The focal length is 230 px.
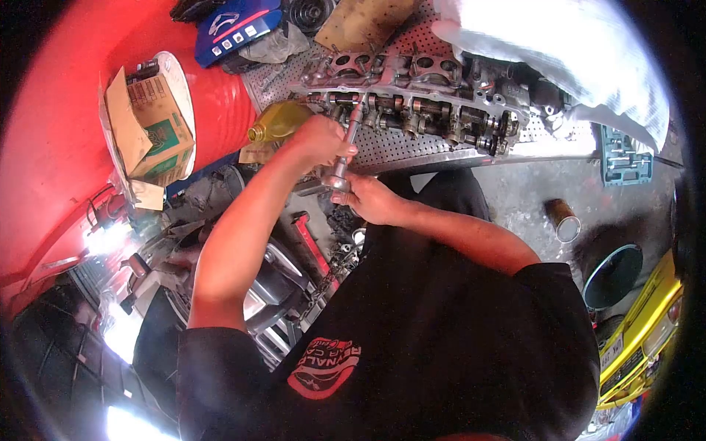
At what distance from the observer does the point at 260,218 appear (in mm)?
258

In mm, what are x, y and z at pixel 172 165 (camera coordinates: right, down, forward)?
(-600, -191, 564)

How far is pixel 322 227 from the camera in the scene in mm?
1775

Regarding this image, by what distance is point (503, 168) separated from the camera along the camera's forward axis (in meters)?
0.98

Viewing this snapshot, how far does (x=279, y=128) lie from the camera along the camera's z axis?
0.51 meters

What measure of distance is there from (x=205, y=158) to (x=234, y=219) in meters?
0.68

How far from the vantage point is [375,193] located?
367mm

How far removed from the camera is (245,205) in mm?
252

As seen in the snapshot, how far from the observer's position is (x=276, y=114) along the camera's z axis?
19.71 inches

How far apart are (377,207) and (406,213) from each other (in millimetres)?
48

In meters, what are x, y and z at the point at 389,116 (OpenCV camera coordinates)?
(0.082, -0.227, 0.456)

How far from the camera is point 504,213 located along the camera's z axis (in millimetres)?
1102

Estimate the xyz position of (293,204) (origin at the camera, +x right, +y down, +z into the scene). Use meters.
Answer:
(-0.479, -0.136, 1.801)

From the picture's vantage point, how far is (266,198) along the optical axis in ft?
0.86
